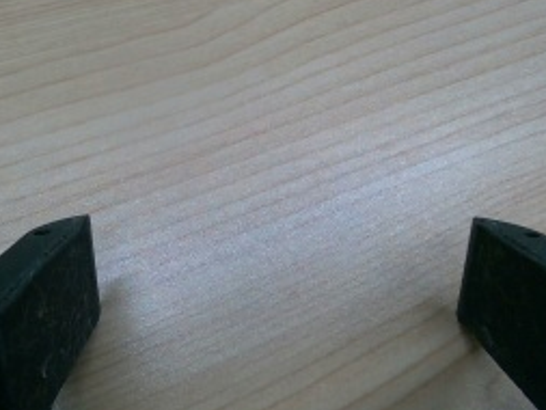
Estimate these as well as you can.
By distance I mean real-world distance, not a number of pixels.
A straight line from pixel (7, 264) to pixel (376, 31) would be 12.8 cm long.
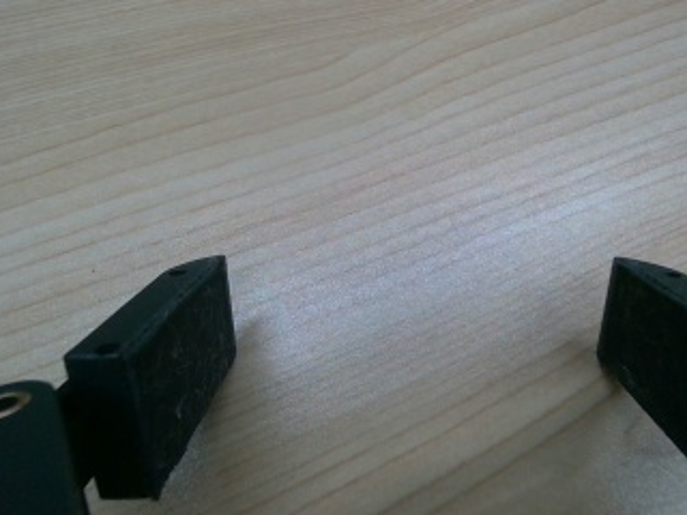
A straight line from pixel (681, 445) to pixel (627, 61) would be 12.5 cm long.
